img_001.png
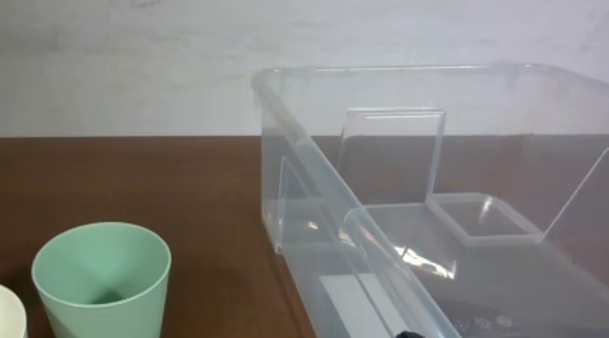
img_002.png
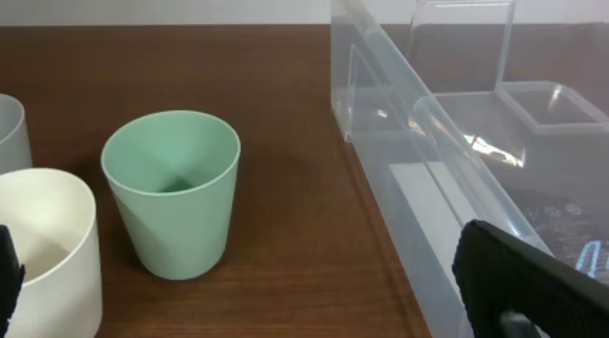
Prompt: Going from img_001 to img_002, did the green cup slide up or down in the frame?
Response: up

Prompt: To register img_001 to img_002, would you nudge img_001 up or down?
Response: up

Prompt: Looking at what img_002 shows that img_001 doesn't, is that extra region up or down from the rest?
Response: down

